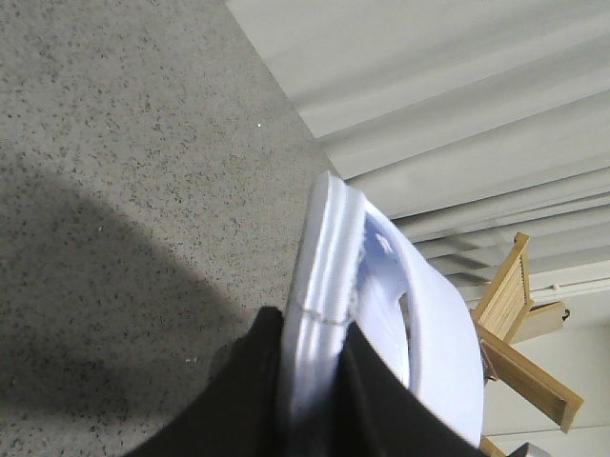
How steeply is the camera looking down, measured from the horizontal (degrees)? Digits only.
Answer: 20
